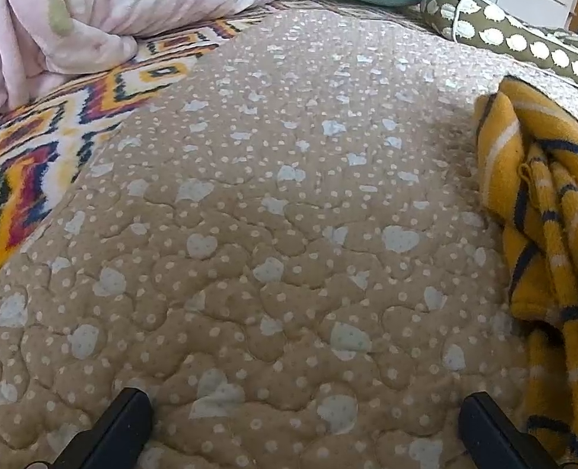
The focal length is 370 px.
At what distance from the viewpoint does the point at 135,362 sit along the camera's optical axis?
10.6 centimetres

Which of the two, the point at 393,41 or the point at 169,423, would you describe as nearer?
the point at 169,423

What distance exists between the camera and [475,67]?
1.295ft

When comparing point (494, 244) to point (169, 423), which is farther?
point (494, 244)

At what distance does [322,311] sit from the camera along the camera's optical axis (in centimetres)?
12.5

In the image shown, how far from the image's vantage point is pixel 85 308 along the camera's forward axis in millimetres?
118

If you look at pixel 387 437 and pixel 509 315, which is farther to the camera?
pixel 509 315

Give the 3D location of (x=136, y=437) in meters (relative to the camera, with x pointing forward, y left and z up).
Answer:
(0.083, 0.043, -0.054)

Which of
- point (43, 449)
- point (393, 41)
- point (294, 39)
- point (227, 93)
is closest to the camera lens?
point (43, 449)

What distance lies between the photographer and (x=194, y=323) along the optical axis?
0.12 meters

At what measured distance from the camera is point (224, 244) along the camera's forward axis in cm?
14.4

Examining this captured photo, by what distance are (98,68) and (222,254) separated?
0.30m

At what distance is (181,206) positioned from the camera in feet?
0.52

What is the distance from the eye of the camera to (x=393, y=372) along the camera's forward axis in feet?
0.36

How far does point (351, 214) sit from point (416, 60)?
0.30 m

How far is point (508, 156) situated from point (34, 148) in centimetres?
28.7

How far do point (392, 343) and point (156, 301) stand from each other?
3.33 inches

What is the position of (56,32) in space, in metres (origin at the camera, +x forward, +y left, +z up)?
(0.229, 0.196, 0.180)

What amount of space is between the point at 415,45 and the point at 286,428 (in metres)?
0.49

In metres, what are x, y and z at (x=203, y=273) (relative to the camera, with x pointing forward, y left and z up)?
(0.133, 0.032, -0.014)

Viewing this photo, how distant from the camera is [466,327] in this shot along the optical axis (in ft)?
0.41

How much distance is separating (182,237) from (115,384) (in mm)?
65

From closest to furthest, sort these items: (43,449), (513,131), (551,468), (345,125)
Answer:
(551,468), (43,449), (513,131), (345,125)
